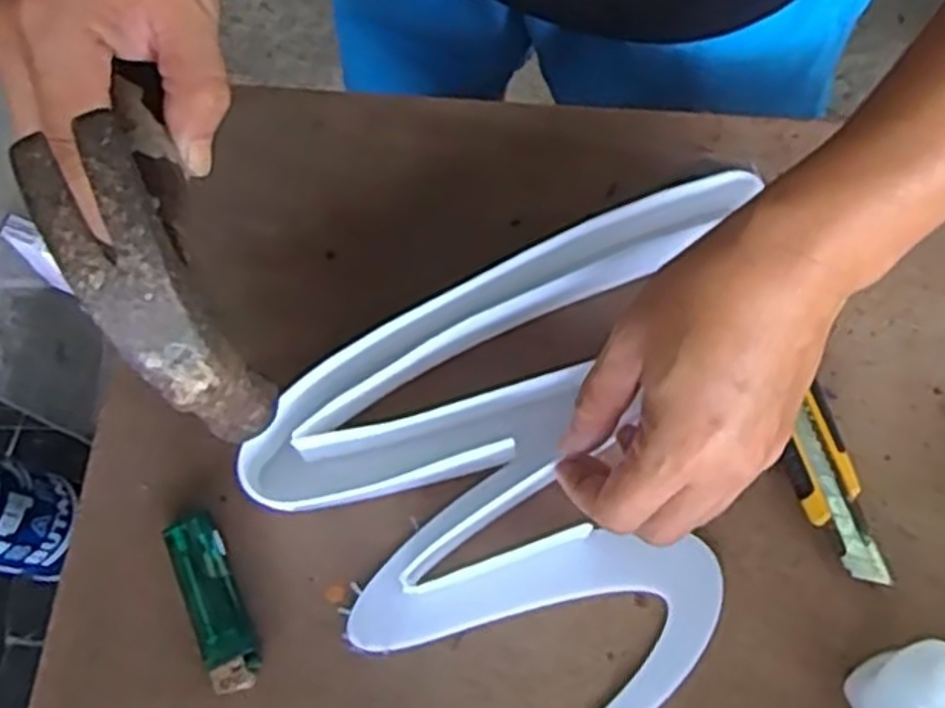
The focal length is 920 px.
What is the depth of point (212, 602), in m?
0.420
